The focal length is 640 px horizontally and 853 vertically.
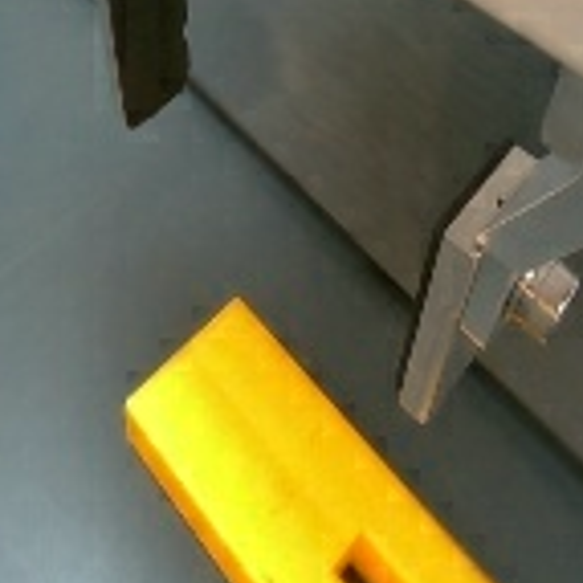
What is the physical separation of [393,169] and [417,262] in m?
0.030

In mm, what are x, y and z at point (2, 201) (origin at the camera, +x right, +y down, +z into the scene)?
(-125, -29, 267)

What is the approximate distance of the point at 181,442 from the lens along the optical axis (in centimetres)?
20.1

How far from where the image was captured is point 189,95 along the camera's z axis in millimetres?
312

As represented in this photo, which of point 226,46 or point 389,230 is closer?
point 389,230

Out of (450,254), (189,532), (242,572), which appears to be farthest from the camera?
(189,532)

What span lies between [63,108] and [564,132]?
0.252 metres

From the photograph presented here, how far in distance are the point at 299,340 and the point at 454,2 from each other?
11.2 centimetres

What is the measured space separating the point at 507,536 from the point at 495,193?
0.438 feet

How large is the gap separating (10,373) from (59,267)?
41 mm

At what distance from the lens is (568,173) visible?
0.335ft

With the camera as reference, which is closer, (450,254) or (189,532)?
(450,254)

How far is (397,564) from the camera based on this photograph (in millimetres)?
190

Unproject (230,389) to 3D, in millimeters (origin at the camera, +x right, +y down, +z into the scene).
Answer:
(-21, 25, 212)

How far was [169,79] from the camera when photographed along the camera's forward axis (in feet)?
0.539

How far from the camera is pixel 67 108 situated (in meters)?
0.300

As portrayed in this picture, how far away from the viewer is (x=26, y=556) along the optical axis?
7.74 inches

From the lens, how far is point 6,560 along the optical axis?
195 mm

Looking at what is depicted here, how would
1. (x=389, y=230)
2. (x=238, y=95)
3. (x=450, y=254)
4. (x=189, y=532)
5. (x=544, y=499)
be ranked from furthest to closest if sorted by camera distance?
(x=238, y=95) > (x=389, y=230) > (x=544, y=499) > (x=189, y=532) > (x=450, y=254)

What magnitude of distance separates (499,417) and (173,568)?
12.7cm

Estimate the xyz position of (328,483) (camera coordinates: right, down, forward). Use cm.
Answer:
(1.1, 4.6, 20.0)

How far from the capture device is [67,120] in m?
0.295

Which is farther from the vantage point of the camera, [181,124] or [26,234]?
[181,124]
